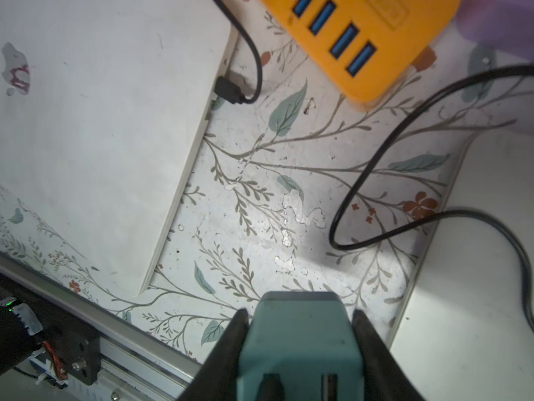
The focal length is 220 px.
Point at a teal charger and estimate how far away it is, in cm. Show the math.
Location: (299, 346)
Edges: (243, 346), (358, 346)
Span in the image = 358 - 243 = 115 px
Real span ≈ 3.7 cm
Depth = focal length × real span / span in the image = 220 × 3.7 / 115 = 7.1 cm
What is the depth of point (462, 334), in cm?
11.7
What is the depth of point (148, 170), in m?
0.15
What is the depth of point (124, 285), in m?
0.19
